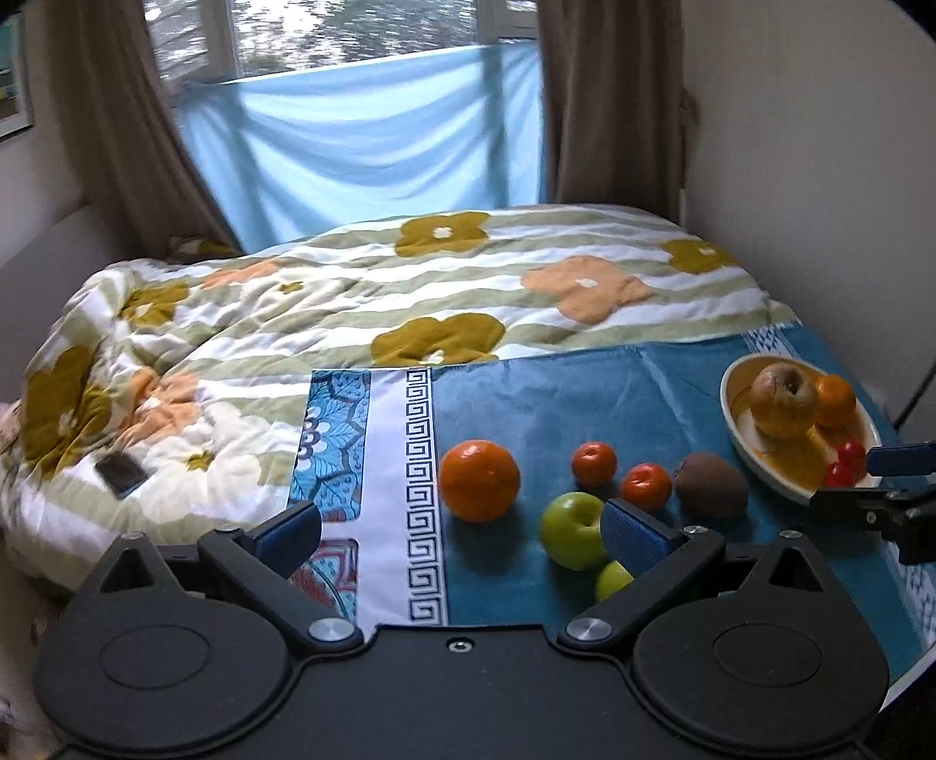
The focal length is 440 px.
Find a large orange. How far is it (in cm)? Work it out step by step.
Pixel: (479, 476)
Opposite edges: (479, 439), (479, 522)
Apparent size = 522 − 439 = 83 px
Actual size ≈ 6.0 cm
Distance = focal length × actual size ÷ apparent size = 440 × 6.0 ÷ 83 = 31.8 cm
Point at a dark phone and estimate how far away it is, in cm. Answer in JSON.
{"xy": [118, 468], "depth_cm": 63.9}
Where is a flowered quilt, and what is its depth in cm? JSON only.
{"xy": [183, 368], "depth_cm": 86.0}
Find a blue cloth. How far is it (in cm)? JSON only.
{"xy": [297, 154], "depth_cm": 132.4}
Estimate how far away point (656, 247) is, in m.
1.08
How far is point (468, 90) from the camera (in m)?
1.27
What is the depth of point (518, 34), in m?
1.13
